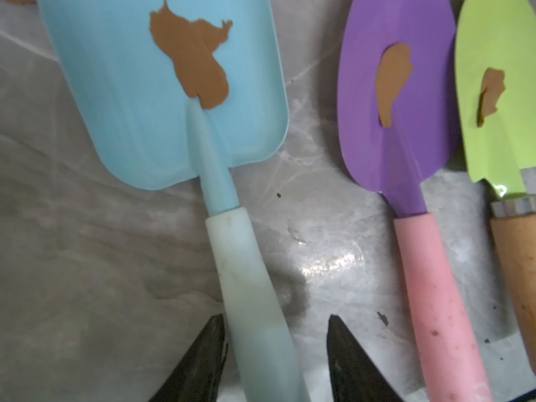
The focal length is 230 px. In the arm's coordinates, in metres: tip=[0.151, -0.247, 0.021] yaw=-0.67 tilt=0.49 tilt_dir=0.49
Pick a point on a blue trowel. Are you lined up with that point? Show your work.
Blue trowel: at (175, 105)
Going straight down, the gripper lands at: (274, 330)
Error right in the picture ≈ -0.038 m
Error up in the picture ≈ 0.087 m
Picture right, in the arm's axes = (cos(yaw), sin(yaw)) = (cos(-0.67), sin(-0.67)) = (0.784, -0.621)
Picture up, in the arm's axes = (-sin(yaw), cos(yaw)) = (0.621, 0.784)
Move = error right × picture right + error up × picture up = -0.038 × (0.784, -0.621) + 0.087 × (0.621, 0.784) = (0.024, 0.092) m
Goal = tip + move = (0.151, -0.247) + (0.024, 0.092) = (0.175, -0.155) m
Distance to move = √(0.024² + 0.092²) = 0.095 m
Lined up (within 0.02 m)? 0.095 ≥ 0.02, so no
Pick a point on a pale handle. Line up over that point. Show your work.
Pale handle: at (249, 282)
Going straight down, the gripper lands at: (274, 330)
Error right in the picture ≈ -0.010 m
Error up in the picture ≈ 0.023 m
Picture right, in the arm's axes = (cos(yaw), sin(yaw)) = (cos(-0.67), sin(-0.67)) = (0.784, -0.621)
Picture up, in the arm's axes = (-sin(yaw), cos(yaw)) = (0.621, 0.784)
Move = error right × picture right + error up × picture up = -0.010 × (0.784, -0.621) + 0.023 × (0.621, 0.784) = (0.006, 0.024) m
Goal = tip + move = (0.151, -0.247) + (0.006, 0.024) = (0.157, -0.223) m
Distance to move = √(0.006² + 0.024²) = 0.025 m
Lined up before moving (within 0.02 m)? 0.025 ≥ 0.02, so no
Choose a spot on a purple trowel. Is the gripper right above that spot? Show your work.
Purple trowel: at (397, 105)
Going straight down, the gripper lands at: (274, 330)
Error right in the picture ≈ 0.064 m
Error up in the picture ≈ 0.094 m
Picture right, in the arm's axes = (cos(yaw), sin(yaw)) = (cos(-0.67), sin(-0.67)) = (0.784, -0.621)
Picture up, in the arm's axes = (-sin(yaw), cos(yaw)) = (0.621, 0.784)
Move = error right × picture right + error up × picture up = 0.064 × (0.784, -0.621) + 0.094 × (0.621, 0.784) = (0.109, 0.034) m
Goal = tip + move = (0.151, -0.247) + (0.109, 0.034) = (0.260, -0.213) m
Distance to move = √(0.109² + 0.034²) = 0.114 m
Lined up (within 0.02 m)? 0.114 ≥ 0.02, so no
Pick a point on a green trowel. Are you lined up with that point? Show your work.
Green trowel: at (504, 87)
Going straight down, the gripper lands at: (274, 330)
Error right in the picture ≈ 0.129 m
Error up in the picture ≈ 0.106 m
Picture right, in the arm's axes = (cos(yaw), sin(yaw)) = (cos(-0.67), sin(-0.67)) = (0.784, -0.621)
Picture up, in the arm's axes = (-sin(yaw), cos(yaw)) = (0.621, 0.784)
Move = error right × picture right + error up × picture up = 0.129 × (0.784, -0.621) + 0.106 × (0.621, 0.784) = (0.167, 0.003) m
Goal = tip + move = (0.151, -0.247) + (0.167, 0.003) = (0.318, -0.244) m
Distance to move = √(0.167² + 0.003²) = 0.167 m
Lined up (within 0.02 m)? 0.167 ≥ 0.02, so no
